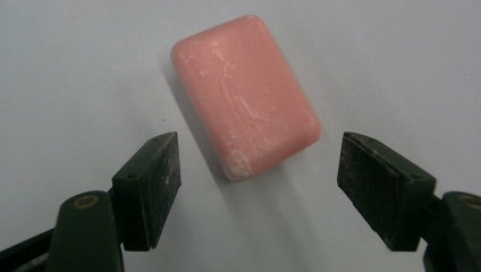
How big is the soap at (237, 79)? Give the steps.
True size ≈ 7.3 cm
Edge pixels: (212, 28), (278, 161)
Size in pixels = √((278 − 212)² + (161 − 28)²) = 148 px
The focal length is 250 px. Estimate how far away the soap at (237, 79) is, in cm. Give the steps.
Distance = focal length × true size / size in pixels = 250 × 7.3 / 148 = 12.3 cm
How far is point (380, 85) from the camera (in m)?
0.160
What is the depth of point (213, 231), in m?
0.131
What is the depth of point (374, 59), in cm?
16.3
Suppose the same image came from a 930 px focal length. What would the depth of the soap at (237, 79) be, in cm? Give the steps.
Distance = focal length × true size / size in pixels = 930 × 7.3 / 148 = 45.9 cm
